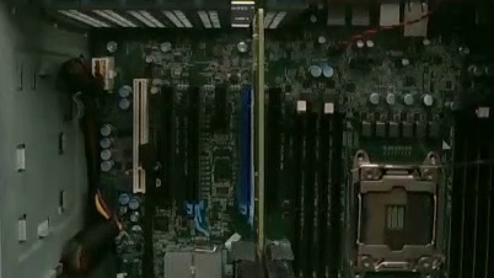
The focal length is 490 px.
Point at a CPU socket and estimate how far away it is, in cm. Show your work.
Position in the image: (395, 207)
Opposite edges: (397, 165), (397, 272)
Span in the image = 272 − 165 = 107 px
Real span ≈ 8.4 cm
Depth = focal length × real span / span in the image = 490 × 8.4 / 107 = 38.5 cm
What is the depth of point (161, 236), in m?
0.38
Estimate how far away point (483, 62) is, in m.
0.37
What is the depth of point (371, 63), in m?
0.37
